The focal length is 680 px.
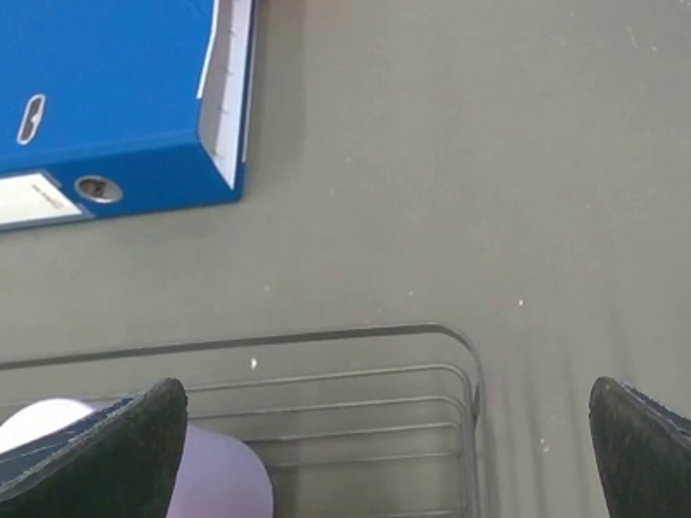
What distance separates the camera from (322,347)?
0.420 meters

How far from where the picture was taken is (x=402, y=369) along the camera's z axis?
39.9 centimetres

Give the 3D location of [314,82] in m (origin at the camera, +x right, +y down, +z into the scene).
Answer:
(-0.022, -0.133, 0.526)

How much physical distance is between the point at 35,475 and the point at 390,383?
31.7 centimetres

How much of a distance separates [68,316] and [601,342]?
0.353 meters

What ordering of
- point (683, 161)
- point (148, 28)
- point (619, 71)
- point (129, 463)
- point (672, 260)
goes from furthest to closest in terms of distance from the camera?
point (148, 28) > point (619, 71) > point (683, 161) > point (672, 260) > point (129, 463)

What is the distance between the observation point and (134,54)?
47.9 cm

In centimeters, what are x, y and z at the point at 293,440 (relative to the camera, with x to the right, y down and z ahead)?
(-3.0, 10.7, 39.6)

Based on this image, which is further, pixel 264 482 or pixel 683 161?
pixel 683 161

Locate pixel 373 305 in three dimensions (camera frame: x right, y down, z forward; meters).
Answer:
(0.018, 0.030, 0.425)

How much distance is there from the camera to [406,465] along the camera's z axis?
0.372m

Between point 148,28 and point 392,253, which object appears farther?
point 148,28

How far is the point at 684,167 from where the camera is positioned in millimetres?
414

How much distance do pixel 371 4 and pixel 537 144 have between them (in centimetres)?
19.3

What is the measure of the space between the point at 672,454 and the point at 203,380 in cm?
36.3

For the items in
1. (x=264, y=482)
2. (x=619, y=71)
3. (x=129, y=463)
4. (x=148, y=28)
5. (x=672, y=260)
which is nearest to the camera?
(x=129, y=463)

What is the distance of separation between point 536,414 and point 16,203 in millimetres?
377

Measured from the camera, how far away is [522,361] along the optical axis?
0.383 m

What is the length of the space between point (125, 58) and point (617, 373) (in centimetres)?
37.7

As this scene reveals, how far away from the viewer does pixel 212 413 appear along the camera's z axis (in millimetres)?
417

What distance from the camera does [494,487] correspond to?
1.163 feet

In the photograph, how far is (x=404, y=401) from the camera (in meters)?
0.389
